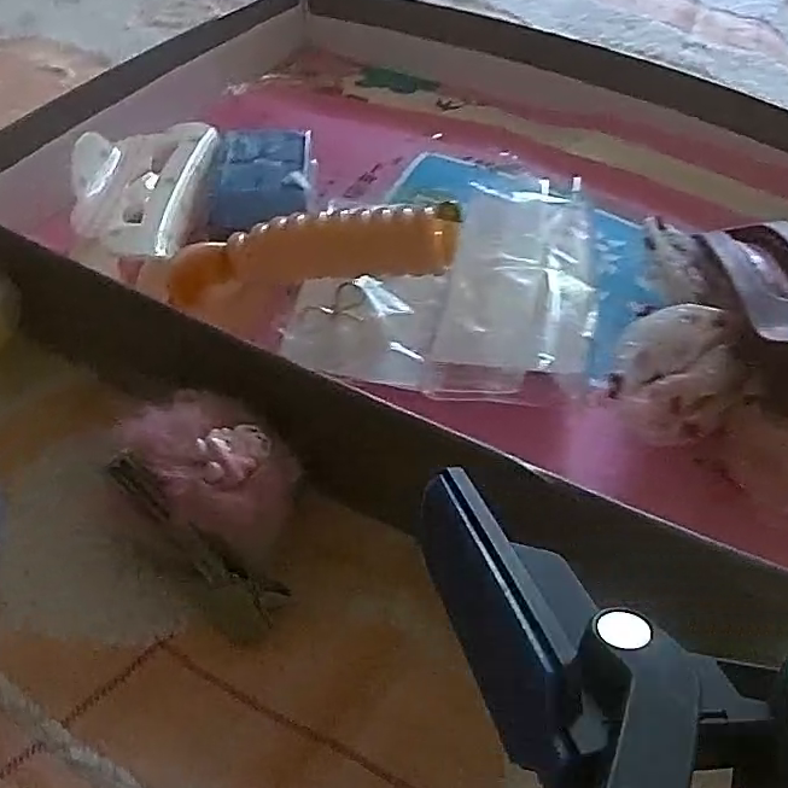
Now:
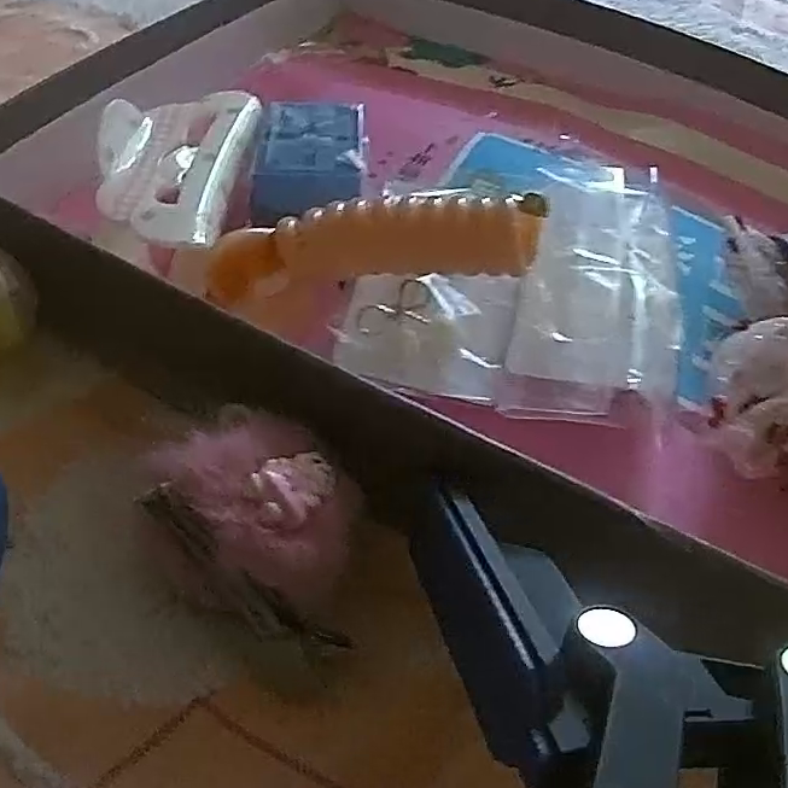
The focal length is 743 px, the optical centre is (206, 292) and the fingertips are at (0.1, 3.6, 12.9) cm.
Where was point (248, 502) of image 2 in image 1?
[194, 462]
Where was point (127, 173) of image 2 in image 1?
[97, 196]
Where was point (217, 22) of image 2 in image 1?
[185, 57]
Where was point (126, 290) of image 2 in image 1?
[98, 297]
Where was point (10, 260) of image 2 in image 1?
out of view
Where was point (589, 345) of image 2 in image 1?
[504, 335]
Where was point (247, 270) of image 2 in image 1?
[204, 278]
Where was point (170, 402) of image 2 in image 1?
[138, 394]
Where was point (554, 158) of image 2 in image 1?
[489, 173]
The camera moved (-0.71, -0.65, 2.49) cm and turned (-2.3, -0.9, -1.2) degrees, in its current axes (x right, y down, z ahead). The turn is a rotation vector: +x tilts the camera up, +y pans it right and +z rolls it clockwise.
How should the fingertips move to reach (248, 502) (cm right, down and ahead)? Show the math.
Match in image 1: (194, 462)
Lens distortion: small
Corrected for the turn = (194, 462) rotated by (2.3, 0.9, 1.2) degrees = (203, 431)
Parallax in y = 431 - 502 = -71 px
Pixels from centre = 431 - 292 = 139 px
Depth = (focal length * move down - pixels from centre * move ahead) / parallax = (743 * (-0.65) - 139 * 2.49) / (-71) = (-482.95 - 346.11) / (-71) = -829.06 / (-71) = 11.7 cm
Right of the camera = (x - centre x) * depth / focal length = (248 - 206) * 11.7 / 743 = 0.7 cm
Down from the camera = (y - centre y) * depth / focal length = (502 - 292) * 11.7 / 743 = 3.3 cm
Offset = (right, down, depth) - fingertips = (0.7, 3.3, 11.7) - (0.1, 3.6, 12.9) = (0.6, -0.3, -1.2) cm
Between the fingers? yes
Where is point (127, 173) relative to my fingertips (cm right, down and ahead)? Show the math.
Match in image 1: (97, 196)
Lens distortion: small
Corrected for the turn = (97, 196) rotated by (2.3, 0.9, 1.2) degrees = (111, 164)
Parallax in x = 111 - 127 = -16 px
Pixels from centre = 111 - 206 = -95 px
Depth = (focal length * move right - pixels from centre * move ahead) / parallax = (743 * (-0.71) - (-95) * 2.49) / (-16) = (-527.53 - (-236.55)) / (-16) = -290.98 / (-16) = 18.2 cm
Right of the camera = (x - centre x) * depth / focal length = (127 - 206) * 18.2 / 743 = -1.9 cm
Down from the camera = (y - centre y) * depth / focal length = (173 - 292) * 18.2 / 743 = -2.9 cm
Offset = (right, down, depth) - fingertips = (-1.9, -2.9, 18.2) - (0.1, 3.6, 12.9) = (-2.0, -6.5, 5.3) cm
Between the fingers? no
